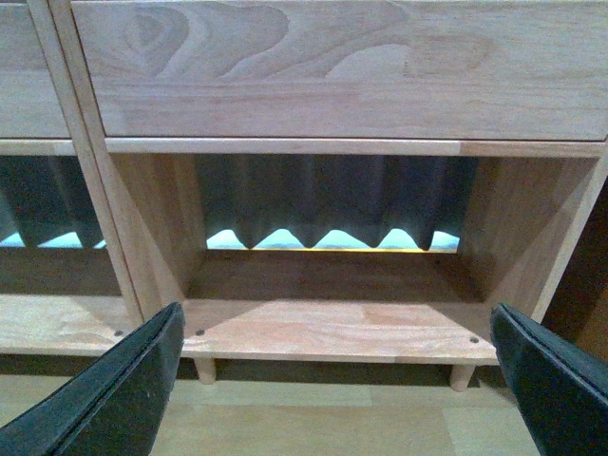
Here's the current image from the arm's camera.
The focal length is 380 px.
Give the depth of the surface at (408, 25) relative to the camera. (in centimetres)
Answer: 35.5 centimetres
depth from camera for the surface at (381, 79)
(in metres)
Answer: 0.379 metres
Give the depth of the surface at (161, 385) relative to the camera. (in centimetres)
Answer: 8.7 centimetres
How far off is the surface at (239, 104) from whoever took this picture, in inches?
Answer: 15.6 inches
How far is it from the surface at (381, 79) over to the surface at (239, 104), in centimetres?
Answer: 14.7 centimetres
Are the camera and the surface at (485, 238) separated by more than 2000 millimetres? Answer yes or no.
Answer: no
